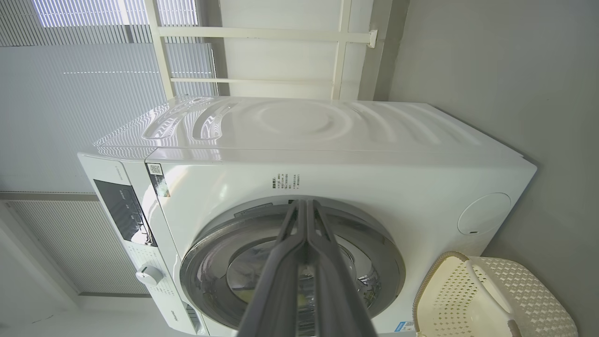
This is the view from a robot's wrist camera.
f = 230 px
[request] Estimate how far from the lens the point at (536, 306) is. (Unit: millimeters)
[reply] Roughly 331 millimeters.
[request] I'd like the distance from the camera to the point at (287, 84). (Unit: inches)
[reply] 41.9 inches or so.
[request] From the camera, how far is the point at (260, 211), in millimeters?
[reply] 380 millimeters or so.
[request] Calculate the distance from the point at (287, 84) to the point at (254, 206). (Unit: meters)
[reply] Best guess: 0.811 meters.
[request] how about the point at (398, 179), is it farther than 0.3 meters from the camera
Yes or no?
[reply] yes
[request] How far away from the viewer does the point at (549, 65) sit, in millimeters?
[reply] The point at (549, 65) sits about 365 millimeters away.
